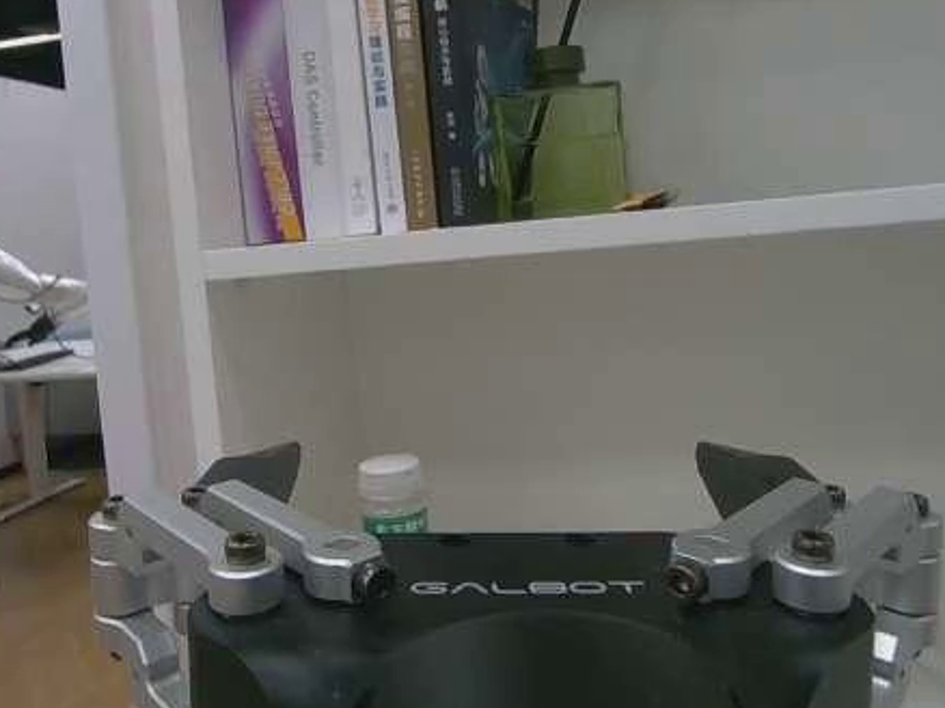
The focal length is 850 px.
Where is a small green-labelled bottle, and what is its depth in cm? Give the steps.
Location: (562, 143)
Opposite edges: (496, 135), (623, 127)
Size in pixels = √((623 − 496)² + (135 − 127)²) = 127 px
Physical size ≈ 8.6 cm
Distance from the camera = focal length × physical size ÷ size in pixels = 850 × 8.6 ÷ 127 = 57.6 cm
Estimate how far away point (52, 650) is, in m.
2.391
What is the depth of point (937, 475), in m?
0.651
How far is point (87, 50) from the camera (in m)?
0.790
